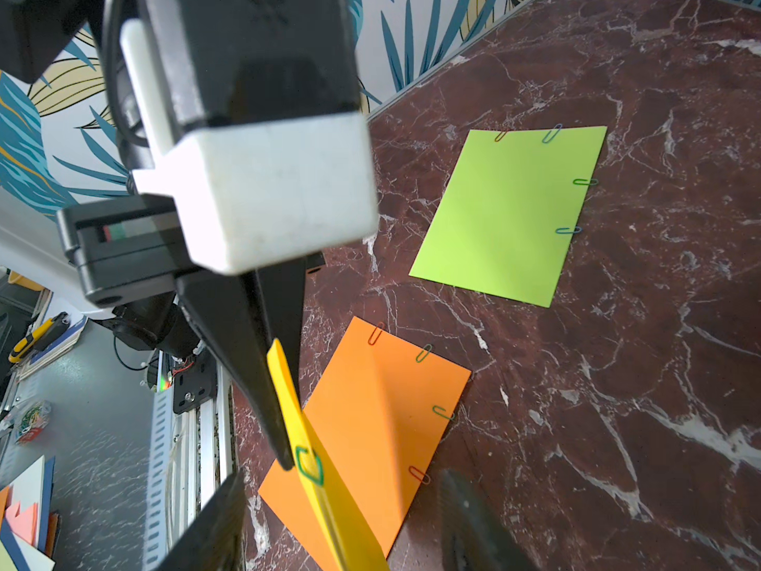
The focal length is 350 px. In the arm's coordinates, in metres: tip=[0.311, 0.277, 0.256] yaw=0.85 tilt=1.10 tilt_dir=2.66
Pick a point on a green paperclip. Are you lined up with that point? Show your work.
Green paperclip: at (309, 465)
Spot straight below the gripper: (467, 523)
Offset right in the image ≈ -0.018 m
Offset up in the image ≈ 0.008 m
Image right, in the arm's axes = (cos(yaw), sin(yaw)) = (cos(0.85), sin(0.85)) = (0.660, 0.751)
Image up, in the arm's axes = (-sin(yaw), cos(yaw)) = (-0.751, 0.660)
Move = offset right × image right + offset up × image up = -0.018 × (0.660, 0.751) + 0.008 × (-0.751, 0.660) = (-0.018, -0.008) m
New position = tip + move = (0.311, 0.277) + (-0.018, -0.008) = (0.293, 0.269) m
Distance to move = √((-0.018)² + (-0.008)²) = 0.01970 m
Lined up (within 0.02 m)? 0.01970 < 0.02, so yes
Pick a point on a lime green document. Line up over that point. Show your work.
Lime green document: at (509, 214)
Spot straight below the gripper: (467, 523)
Offset right in the image ≈ 0.095 m
Offset up in the image ≈ 0.271 m
Image right, in the arm's axes = (cos(yaw), sin(yaw)) = (cos(0.85), sin(0.85)) = (0.660, 0.751)
Image up, in the arm's axes = (-sin(yaw), cos(yaw)) = (-0.751, 0.660)
Move = offset right × image right + offset up × image up = 0.095 × (0.660, 0.751) + 0.271 × (-0.751, 0.660) = (-0.141, 0.250) m
New position = tip + move = (0.311, 0.277) + (-0.141, 0.250) = (0.170, 0.527) m
Distance to move = √((-0.141)² + 0.250²) = 0.287 m
Lined up already (within 0.02 m)? 0.287 ≥ 0.02, so no
